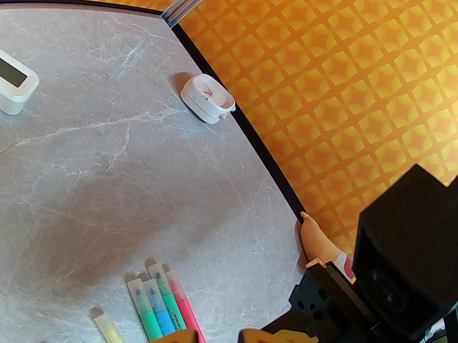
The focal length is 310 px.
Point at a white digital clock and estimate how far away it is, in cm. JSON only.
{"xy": [1, 78], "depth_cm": 24.1}
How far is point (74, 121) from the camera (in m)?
0.329
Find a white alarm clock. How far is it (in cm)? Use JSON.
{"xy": [207, 97], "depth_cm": 50.3}
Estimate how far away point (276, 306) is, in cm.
45.4
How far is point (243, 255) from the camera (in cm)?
45.0
